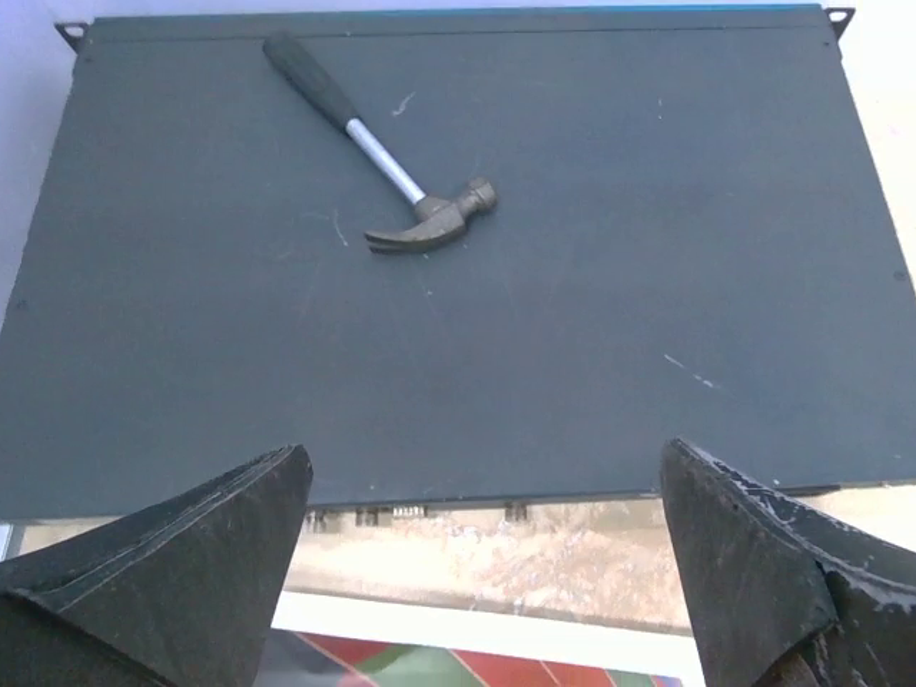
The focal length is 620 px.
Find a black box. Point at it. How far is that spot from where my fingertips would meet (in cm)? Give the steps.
Where the fingertips would meet: pixel (484, 453), depth ≈ 14.8 cm
Black box: pixel (474, 317), depth ≈ 29.0 cm
Forward = object depth − fingertip depth = 29.0 − 14.8 = 14.2 cm
Right of the fingertips ≈ -1.2 cm
Down from the fingertips ≈ -4.0 cm
Total distance = √(forward² + right² + down²) = √(14.2² + (-1.2)² + (-4.0)²) = 14.8 cm
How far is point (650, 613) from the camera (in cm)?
28.4
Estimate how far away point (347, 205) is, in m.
0.31
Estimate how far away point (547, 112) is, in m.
0.34
